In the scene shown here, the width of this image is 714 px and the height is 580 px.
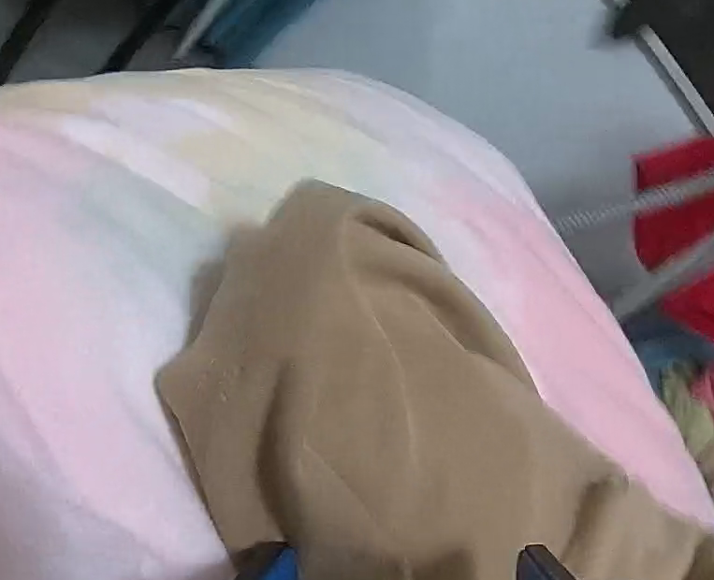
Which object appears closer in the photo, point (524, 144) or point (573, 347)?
point (573, 347)

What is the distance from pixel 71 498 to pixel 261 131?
190 millimetres

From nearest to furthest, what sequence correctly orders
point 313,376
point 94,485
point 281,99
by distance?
point 94,485 < point 313,376 < point 281,99

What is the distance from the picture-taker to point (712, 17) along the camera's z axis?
4.494 ft

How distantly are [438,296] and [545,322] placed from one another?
0.556 ft

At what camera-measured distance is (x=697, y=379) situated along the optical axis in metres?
1.21

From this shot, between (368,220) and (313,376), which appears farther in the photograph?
(368,220)

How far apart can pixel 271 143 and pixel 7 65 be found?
1.00 metres

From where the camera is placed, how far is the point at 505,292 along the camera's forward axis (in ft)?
1.11

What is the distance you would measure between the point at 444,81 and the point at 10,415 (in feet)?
5.00

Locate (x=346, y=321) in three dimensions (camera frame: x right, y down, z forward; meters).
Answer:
(-0.003, 0.008, 0.174)

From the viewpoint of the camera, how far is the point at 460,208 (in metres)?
0.36

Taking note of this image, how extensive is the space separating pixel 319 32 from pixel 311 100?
1400 mm

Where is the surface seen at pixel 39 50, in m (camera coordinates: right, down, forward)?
(-0.617, -0.483, 1.201)

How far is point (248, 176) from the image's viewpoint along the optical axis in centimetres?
25.7

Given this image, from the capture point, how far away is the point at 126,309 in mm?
173

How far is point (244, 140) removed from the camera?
10.75 inches

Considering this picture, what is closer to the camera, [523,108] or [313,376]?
[313,376]

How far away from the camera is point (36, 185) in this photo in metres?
0.18

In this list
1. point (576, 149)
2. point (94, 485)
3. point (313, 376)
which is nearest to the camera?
point (94, 485)

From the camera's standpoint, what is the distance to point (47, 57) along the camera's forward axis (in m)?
1.21

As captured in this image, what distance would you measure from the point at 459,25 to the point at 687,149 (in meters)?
0.63

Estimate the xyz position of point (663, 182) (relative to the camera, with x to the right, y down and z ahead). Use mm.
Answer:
(526, -199, 1117)
